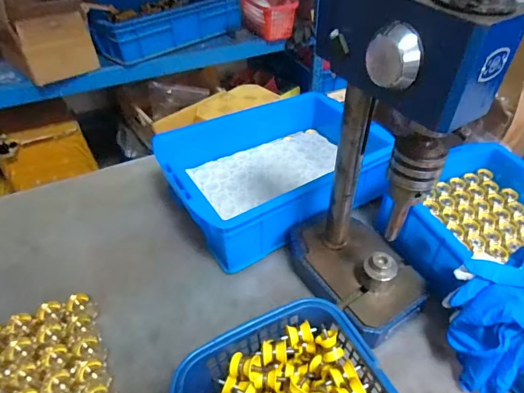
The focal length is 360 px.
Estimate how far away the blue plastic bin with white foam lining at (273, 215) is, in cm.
61.0
